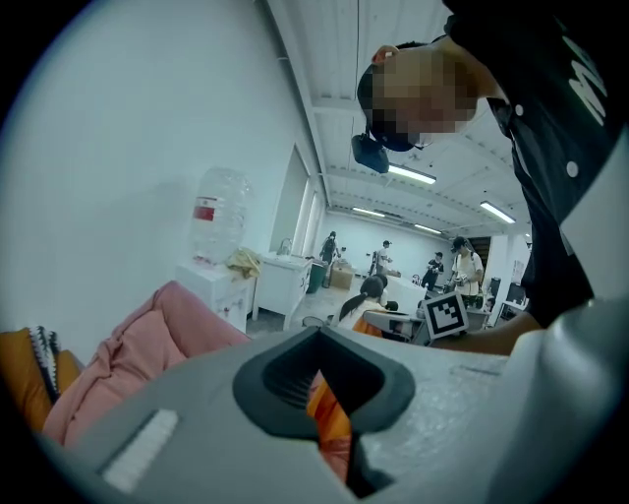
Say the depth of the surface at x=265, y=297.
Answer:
About 1.55 m.
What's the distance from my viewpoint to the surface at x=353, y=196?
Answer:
About 4.13 m.
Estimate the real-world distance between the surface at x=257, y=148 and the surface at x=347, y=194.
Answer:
About 3.57 m.
